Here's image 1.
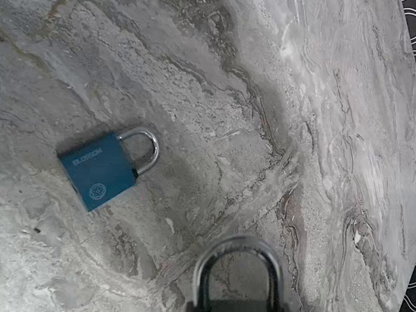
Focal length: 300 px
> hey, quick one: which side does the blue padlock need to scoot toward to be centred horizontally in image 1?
right
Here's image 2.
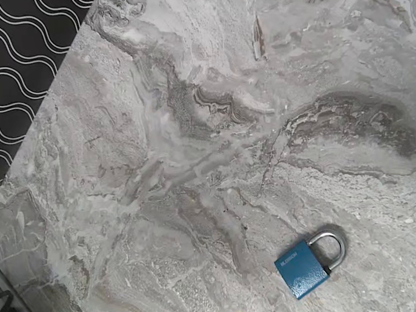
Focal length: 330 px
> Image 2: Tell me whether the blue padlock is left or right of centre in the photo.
right
